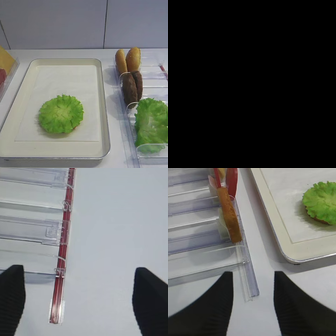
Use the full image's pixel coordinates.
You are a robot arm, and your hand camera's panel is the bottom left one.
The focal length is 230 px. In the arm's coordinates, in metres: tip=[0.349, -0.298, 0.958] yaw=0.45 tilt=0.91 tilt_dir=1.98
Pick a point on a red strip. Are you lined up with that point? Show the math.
Red strip: pixel (65, 247)
Where the gripper would land if lowered straight down: (72, 324)
Gap right in the image ≈ -0.013 m
Gap up in the image ≈ 0.099 m
Image right, in the arm's axes = (cos(yaw), sin(yaw)) = (cos(0.45), sin(0.45)) = (0.900, 0.435)
Image up, in the arm's axes = (-sin(yaw), cos(yaw)) = (-0.435, 0.900)
Move = gap right × image right + gap up × image up = -0.013 × (0.900, 0.435) + 0.099 × (-0.435, 0.900) = (-0.055, 0.083) m
Goal = tip + move = (0.349, -0.298) + (-0.055, 0.083) = (0.294, -0.215) m
Length of the move = √((-0.055)² + 0.083²) = 0.100 m
Lined up (within 0.02 m)? 0.100 ≥ 0.02, so no
